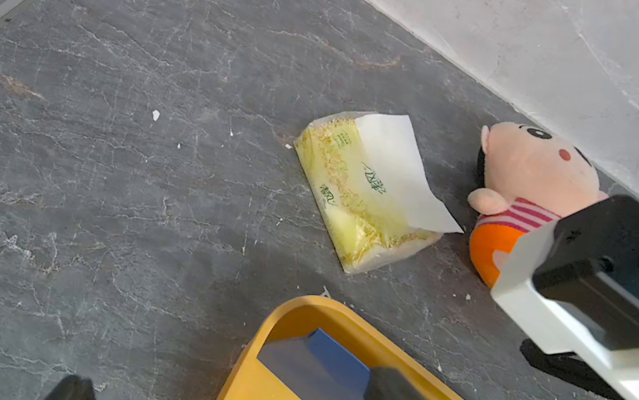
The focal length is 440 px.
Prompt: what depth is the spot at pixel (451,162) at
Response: From the lens, the spot at pixel (451,162) is about 20.7 inches away.

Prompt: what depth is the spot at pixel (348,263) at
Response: From the lens, the spot at pixel (348,263) is about 15.3 inches away.

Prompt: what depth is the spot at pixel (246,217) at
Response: From the lens, the spot at pixel (246,217) is about 14.5 inches away.

